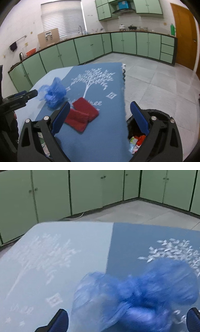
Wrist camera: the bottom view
Would the point at (x=22, y=299) be farther from the viewpoint than the crumpled blue plastic bag located at (x=137, y=299)? Reply YES or NO.
YES
Would the point at (x=180, y=316) be farther from the viewpoint than the point at (x=163, y=250)? Reply YES or NO.
NO
Would the point at (x=58, y=287) be farther from the viewpoint than the point at (x=150, y=249)? Reply YES or NO.
NO
Would the point at (x=129, y=171) be farther from the viewpoint than the point at (x=136, y=254)? Reply YES or NO.
YES
Judging from the image, how far is the point at (x=136, y=254) from the crumpled blue plastic bag located at (x=137, y=299)? I need it in inches.
6.5
how far is the point at (x=163, y=250) from the point at (x=180, y=316) in real life
I need it in inches.
7.1
